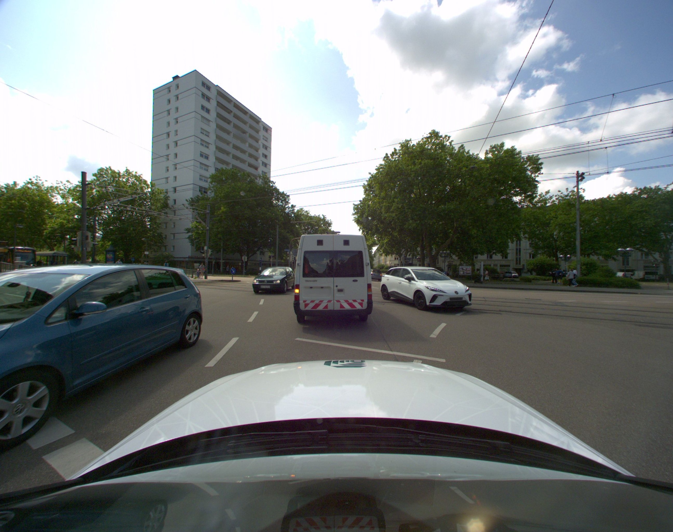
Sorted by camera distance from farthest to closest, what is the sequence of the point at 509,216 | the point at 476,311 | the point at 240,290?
the point at 509,216
the point at 240,290
the point at 476,311

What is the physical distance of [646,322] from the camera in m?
7.07

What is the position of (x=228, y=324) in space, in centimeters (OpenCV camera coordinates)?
(-293, 154, 652)

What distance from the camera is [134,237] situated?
191 ft

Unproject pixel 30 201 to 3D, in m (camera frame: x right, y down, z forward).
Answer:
(-61.27, -12.32, 49.66)

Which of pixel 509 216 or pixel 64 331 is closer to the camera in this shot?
pixel 64 331

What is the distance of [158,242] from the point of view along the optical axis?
5626cm

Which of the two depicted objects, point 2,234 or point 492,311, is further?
point 2,234

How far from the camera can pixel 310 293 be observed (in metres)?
5.97

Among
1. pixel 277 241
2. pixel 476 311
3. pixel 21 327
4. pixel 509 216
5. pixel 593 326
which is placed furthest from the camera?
pixel 277 241

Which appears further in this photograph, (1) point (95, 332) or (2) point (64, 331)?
(1) point (95, 332)

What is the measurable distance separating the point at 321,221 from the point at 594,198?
61702 mm

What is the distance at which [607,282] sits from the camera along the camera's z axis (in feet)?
78.4

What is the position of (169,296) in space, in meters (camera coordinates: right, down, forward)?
(-2.87, 0.53, 4.21)

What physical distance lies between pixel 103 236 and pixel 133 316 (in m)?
68.6

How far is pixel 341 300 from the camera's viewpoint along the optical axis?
19.6ft

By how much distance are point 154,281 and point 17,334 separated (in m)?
1.72

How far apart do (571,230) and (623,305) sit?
57.6m

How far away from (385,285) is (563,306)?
680 cm

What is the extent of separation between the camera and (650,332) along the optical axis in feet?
19.2

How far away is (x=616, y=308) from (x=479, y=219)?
24.5m

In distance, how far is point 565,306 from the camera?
10.0 meters

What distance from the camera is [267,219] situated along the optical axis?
49135 millimetres
